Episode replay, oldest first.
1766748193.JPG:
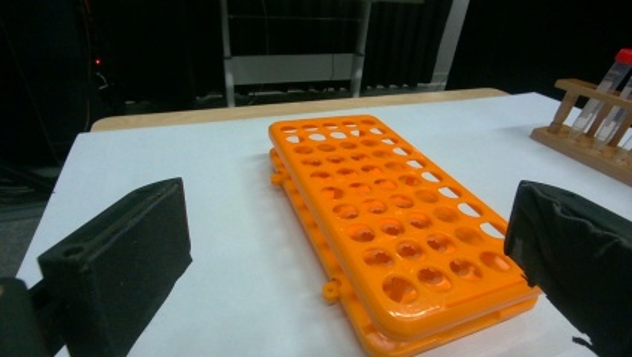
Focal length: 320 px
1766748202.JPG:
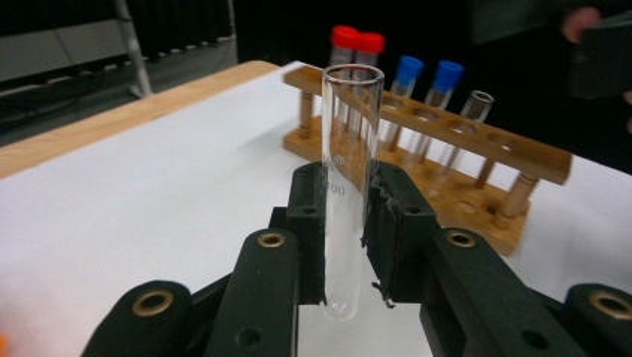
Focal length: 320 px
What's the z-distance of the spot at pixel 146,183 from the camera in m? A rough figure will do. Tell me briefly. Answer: 0.3 m, roughly.
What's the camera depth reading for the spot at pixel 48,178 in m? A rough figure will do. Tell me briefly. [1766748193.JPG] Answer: It's about 1.2 m away.
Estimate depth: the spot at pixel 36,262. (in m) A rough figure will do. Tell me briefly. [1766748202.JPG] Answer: The spot at pixel 36,262 sits about 0.2 m away.
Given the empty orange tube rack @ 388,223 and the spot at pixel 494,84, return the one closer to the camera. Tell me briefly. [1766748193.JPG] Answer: Looks like the empty orange tube rack @ 388,223.
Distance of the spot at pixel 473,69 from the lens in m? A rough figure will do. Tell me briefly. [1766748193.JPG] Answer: Maybe 1.5 m.
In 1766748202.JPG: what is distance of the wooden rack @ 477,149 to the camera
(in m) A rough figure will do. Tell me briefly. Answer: It's 0.2 m away.
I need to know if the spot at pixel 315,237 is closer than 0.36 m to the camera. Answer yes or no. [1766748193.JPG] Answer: yes
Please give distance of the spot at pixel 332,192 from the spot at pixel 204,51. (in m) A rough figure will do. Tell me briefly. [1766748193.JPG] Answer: Roughly 2.0 m in a straight line.
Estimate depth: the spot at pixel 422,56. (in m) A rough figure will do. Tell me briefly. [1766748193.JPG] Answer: About 2.6 m from the camera.
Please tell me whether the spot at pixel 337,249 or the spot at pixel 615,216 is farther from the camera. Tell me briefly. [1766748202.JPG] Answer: The spot at pixel 615,216, I'd say.
